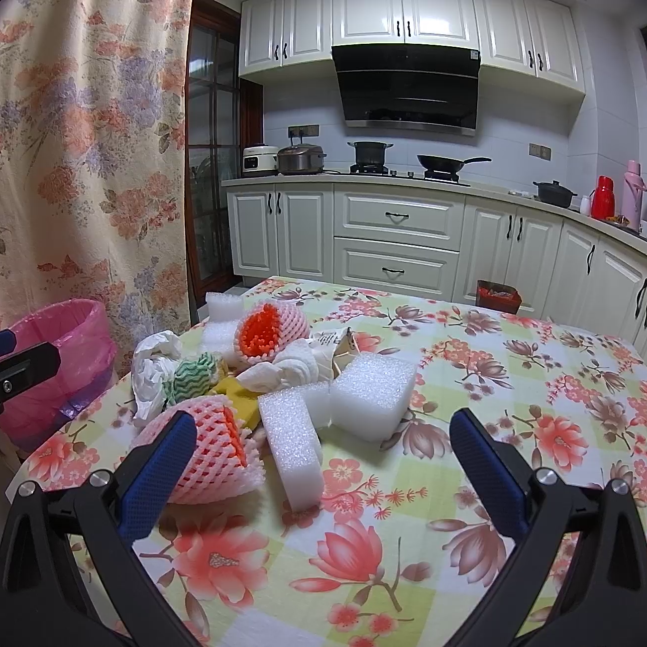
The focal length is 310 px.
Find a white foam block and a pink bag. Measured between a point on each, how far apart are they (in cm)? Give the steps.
White foam block: pixel (370, 396), depth ≈ 25.2 cm
Pink bag: pixel (88, 356), depth ≈ 30.2 cm
Offset in the image plane ≈ 33.5 cm
Depth offset = 30.2 − 25.2 = 5.0 cm
Total distance = √(offset in the image plane² + depth offset²) = √(33.5² + 5.0²) = 33.9 cm
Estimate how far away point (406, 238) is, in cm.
163.0
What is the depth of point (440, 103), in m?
1.46
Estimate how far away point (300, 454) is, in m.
0.20
